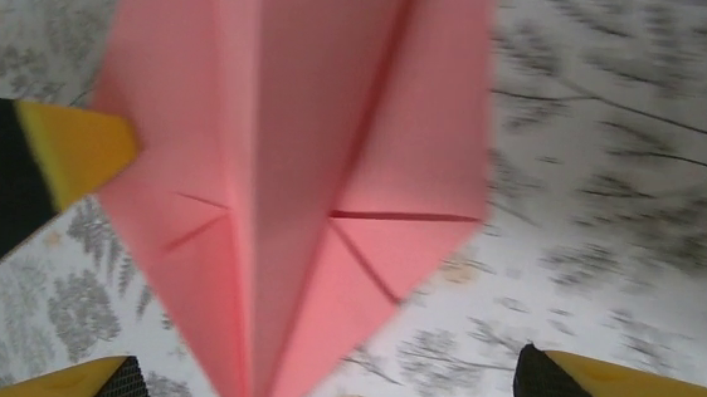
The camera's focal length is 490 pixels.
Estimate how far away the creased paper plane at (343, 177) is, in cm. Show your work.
Physical size ≈ 12.5 cm
Opposite edges: (128, 168), (487, 183)
Apparent size = √((487 − 128)² + (183 − 168)²) = 359 px
Depth = focal length × physical size ÷ apparent size = 490 × 12.5 ÷ 359 = 17.1 cm
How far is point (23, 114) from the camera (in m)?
0.143
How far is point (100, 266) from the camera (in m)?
0.275
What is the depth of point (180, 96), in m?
0.180
